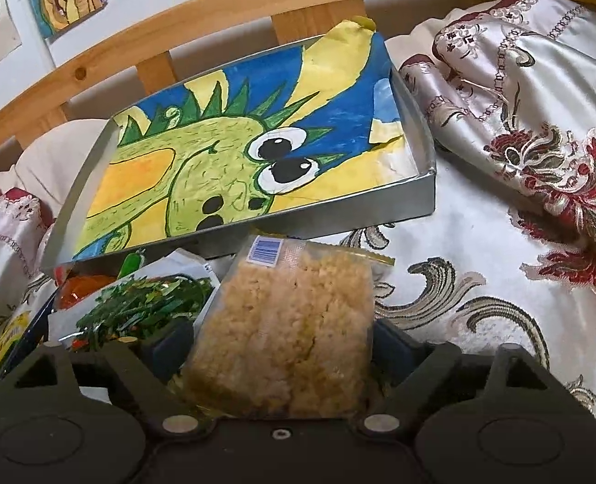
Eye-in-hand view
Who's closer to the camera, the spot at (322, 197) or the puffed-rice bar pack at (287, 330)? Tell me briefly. The nearer one is the puffed-rice bar pack at (287, 330).
